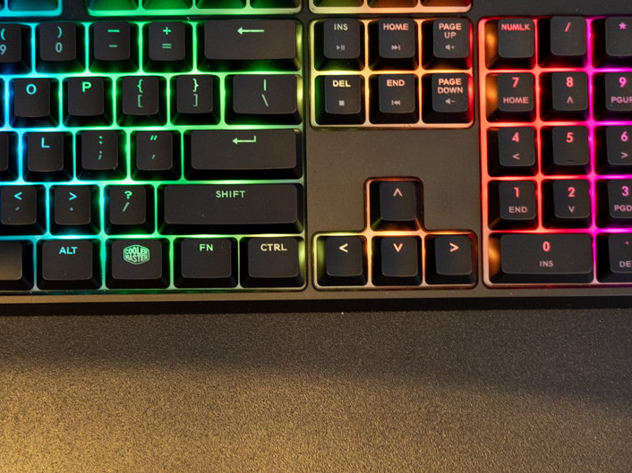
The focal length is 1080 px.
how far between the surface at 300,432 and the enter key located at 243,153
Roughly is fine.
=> 0.11 meters
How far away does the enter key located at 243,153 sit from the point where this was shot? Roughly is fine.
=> 0.38 meters
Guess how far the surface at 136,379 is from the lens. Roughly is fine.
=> 0.40 meters
